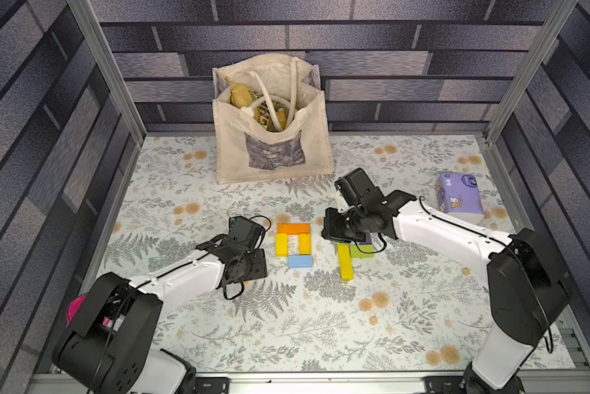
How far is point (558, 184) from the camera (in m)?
0.956
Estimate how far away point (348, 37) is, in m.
1.017
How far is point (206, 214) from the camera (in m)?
1.036
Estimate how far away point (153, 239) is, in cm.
98.5
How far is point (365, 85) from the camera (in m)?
1.137
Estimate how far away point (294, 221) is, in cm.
102.8
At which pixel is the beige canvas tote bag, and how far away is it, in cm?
(271, 115), 97.4 cm
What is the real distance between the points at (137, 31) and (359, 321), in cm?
93.0
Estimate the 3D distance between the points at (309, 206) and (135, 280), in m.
0.615
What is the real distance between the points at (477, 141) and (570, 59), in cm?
36.6
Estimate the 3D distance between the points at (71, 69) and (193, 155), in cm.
40.9
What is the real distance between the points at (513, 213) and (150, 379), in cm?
99.7
